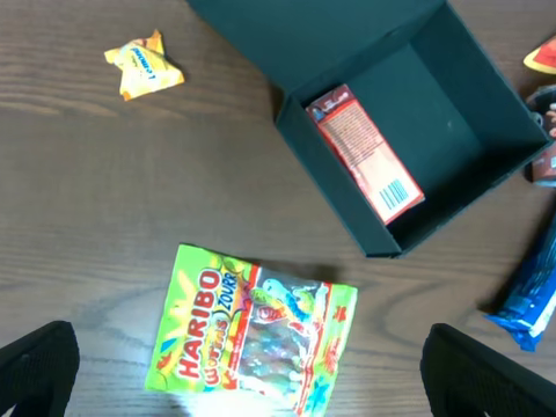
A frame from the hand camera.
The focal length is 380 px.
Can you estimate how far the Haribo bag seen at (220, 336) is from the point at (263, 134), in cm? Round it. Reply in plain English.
A string stretched from the point at (263, 134) to the Haribo bag seen at (220, 336) would measure 22 centimetres.
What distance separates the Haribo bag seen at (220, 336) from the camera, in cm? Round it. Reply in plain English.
By my estimate, the Haribo bag seen at (220, 336) is 36 centimetres from the camera.
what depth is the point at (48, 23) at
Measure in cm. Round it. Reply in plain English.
Relative to the camera, the point at (48, 23) sits at a depth of 40 centimetres.
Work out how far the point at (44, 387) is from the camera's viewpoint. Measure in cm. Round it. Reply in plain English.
Measured from the camera, the point at (44, 387) is 8 centimetres away.
